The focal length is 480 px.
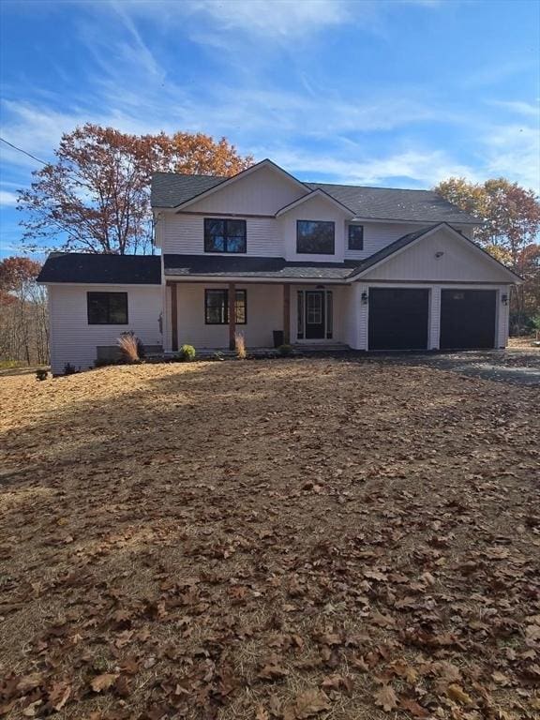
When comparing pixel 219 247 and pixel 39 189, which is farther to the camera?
pixel 39 189

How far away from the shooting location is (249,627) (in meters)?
2.67

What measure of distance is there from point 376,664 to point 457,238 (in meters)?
18.5

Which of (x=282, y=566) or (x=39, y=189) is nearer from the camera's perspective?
(x=282, y=566)

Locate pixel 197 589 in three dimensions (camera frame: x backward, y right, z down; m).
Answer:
(-3.05, -0.46, 1.46)

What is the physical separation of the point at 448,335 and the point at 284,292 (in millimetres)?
6937

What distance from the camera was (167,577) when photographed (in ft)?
10.5

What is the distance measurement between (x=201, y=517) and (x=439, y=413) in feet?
15.5

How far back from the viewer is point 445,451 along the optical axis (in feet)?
18.5

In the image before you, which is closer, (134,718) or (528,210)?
(134,718)

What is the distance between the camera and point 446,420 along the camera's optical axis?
23.3ft

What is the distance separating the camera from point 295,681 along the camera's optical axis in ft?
7.52

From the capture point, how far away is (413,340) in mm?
19000

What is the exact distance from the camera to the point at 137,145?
96.2 ft

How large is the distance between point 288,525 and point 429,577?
1184 millimetres

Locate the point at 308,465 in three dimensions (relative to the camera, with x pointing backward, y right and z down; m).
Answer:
(-5.31, 0.43, 1.17)

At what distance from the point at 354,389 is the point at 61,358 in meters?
13.4

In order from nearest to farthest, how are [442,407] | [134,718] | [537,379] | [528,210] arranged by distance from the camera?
[134,718] < [442,407] < [537,379] < [528,210]

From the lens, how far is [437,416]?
7.32 meters

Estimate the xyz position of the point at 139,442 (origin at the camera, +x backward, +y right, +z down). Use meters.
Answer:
(-6.37, -1.74, 1.09)

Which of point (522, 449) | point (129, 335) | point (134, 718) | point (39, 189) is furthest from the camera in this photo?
point (39, 189)

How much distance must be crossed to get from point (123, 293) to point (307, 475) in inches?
637

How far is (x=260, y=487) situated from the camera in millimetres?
4699
